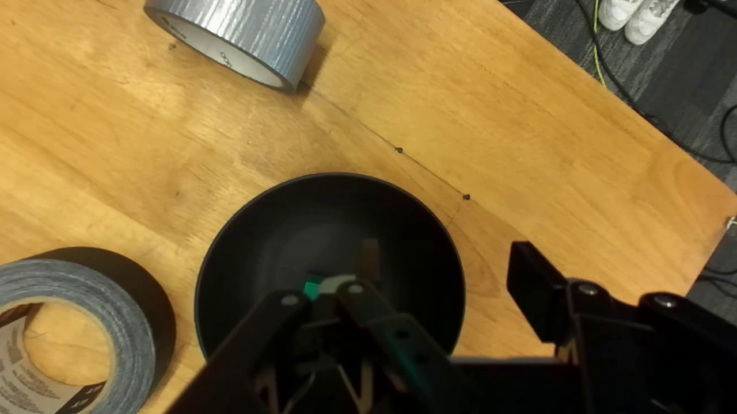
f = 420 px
Find the black bowl and give the pixel. It may not be in the frame, in which case answer can't see it. -> (339, 201)
For the log: distance between the spot at pixel (323, 307) and the spot at pixel (49, 83)? [centimeters] A rough figure will do. Number only. -> 29
